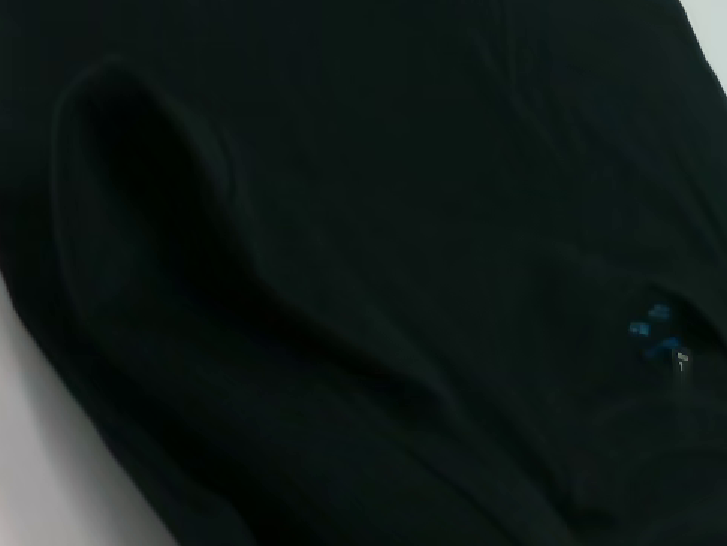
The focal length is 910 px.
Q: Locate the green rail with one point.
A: I can't find the green rail in this picture.
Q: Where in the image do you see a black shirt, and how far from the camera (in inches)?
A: (347, 193), 11.5in
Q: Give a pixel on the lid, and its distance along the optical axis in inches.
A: I can't see the lid here.
